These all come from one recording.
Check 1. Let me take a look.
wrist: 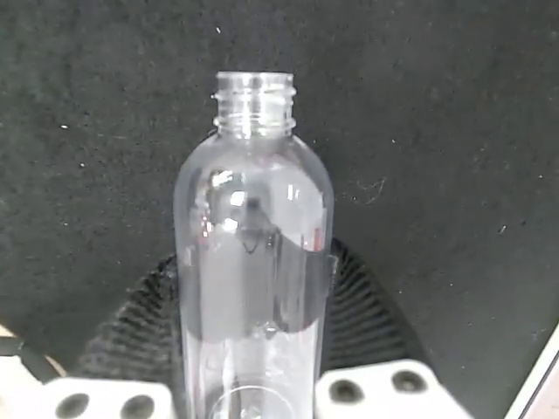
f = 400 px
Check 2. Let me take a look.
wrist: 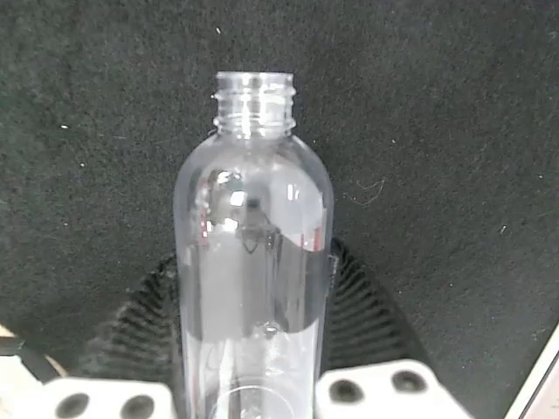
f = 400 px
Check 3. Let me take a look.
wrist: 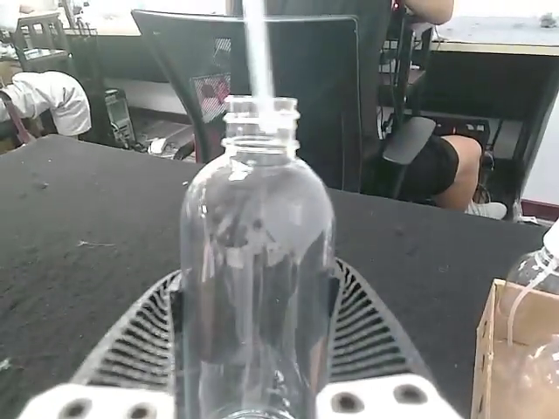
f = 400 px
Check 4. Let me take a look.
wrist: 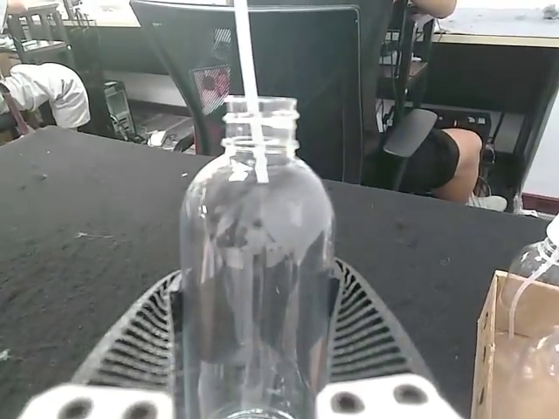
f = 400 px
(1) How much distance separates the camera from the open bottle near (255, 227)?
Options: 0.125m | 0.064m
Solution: 0.125m
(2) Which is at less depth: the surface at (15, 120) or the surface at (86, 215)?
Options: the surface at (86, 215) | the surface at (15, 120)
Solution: the surface at (86, 215)
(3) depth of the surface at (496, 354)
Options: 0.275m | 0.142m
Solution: 0.275m
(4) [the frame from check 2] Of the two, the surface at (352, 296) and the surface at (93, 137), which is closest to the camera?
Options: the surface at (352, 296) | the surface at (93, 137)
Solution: the surface at (352, 296)
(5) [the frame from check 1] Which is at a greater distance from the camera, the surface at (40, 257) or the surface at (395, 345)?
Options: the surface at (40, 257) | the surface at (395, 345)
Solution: the surface at (40, 257)
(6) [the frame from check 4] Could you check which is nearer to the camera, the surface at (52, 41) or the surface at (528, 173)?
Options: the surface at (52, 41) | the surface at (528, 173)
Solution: the surface at (528, 173)
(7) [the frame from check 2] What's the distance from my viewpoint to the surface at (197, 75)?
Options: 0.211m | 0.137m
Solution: 0.137m
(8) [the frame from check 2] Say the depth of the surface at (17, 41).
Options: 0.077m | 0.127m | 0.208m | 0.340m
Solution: 0.127m
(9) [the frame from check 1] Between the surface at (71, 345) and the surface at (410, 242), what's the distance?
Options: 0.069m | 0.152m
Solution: 0.152m
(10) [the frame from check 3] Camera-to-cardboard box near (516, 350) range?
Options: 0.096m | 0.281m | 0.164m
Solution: 0.281m
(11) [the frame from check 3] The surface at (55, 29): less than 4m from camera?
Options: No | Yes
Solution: Yes
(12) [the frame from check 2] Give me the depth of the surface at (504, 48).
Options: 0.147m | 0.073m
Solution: 0.147m
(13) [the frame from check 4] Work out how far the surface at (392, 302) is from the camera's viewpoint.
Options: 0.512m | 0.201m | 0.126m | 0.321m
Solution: 0.321m
